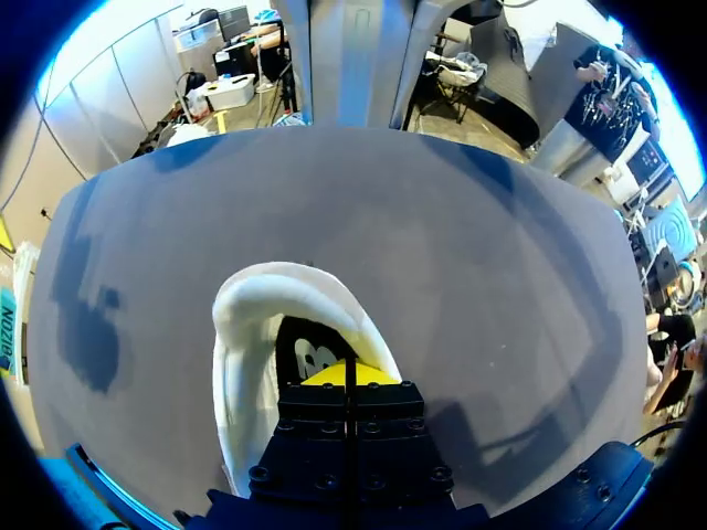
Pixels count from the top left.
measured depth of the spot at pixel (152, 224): 20.4 cm
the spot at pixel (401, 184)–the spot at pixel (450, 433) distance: 24.9 cm
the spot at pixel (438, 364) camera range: 17.2 cm
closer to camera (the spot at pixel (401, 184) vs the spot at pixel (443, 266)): the spot at pixel (443, 266)
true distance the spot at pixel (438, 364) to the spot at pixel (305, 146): 27.6 cm
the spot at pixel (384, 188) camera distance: 23.5 cm
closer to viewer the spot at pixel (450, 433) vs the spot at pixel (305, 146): the spot at pixel (450, 433)
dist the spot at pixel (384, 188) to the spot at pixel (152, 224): 28.1 cm
